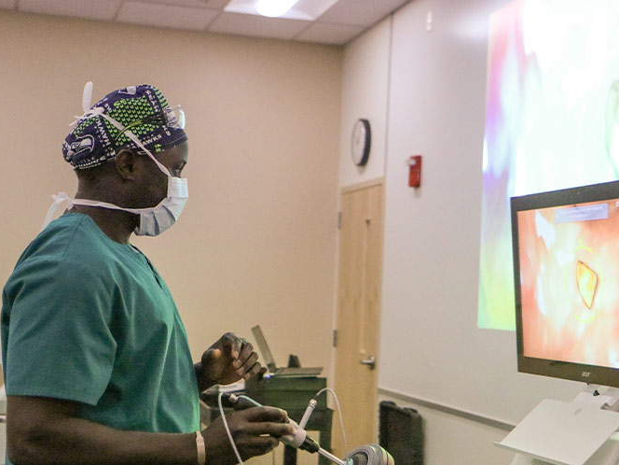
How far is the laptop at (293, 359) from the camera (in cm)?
446.9
